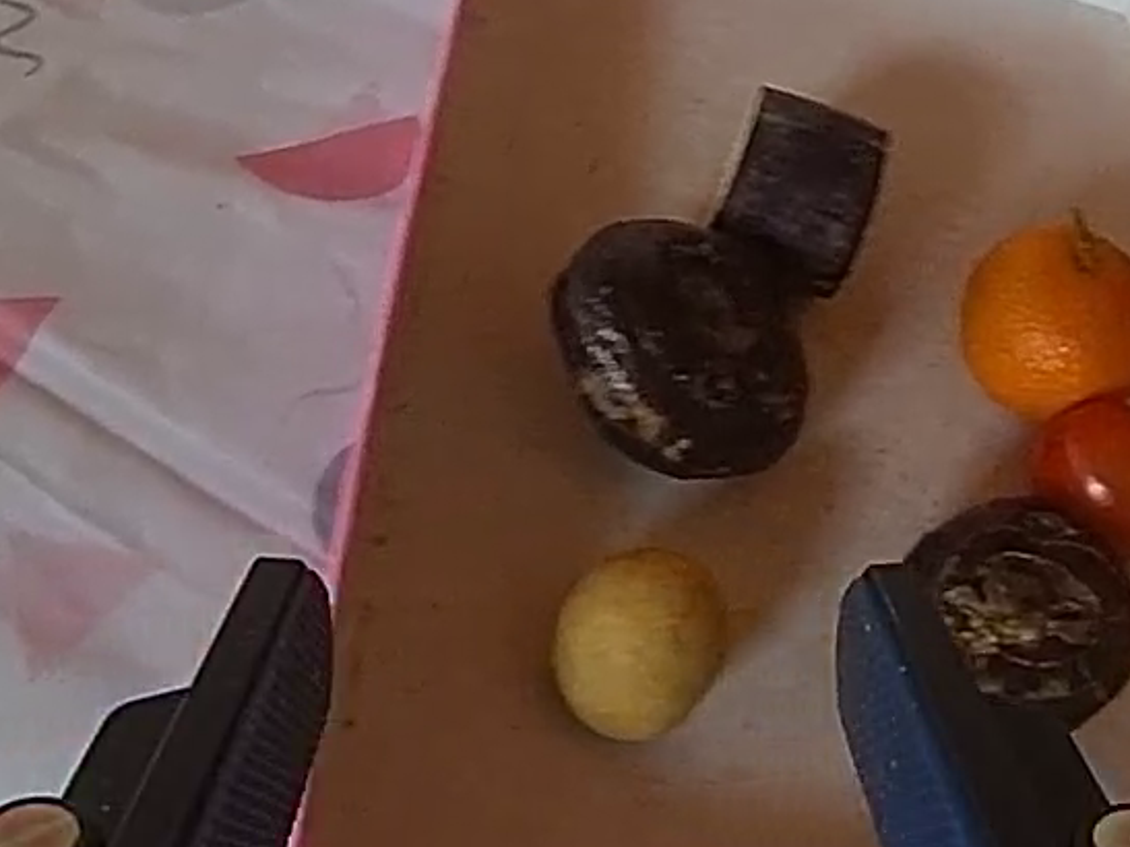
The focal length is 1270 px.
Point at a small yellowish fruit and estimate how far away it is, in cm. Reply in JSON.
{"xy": [641, 629], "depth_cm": 17.2}
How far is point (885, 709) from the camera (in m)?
0.099
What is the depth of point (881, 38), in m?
0.302
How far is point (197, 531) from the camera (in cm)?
19.2
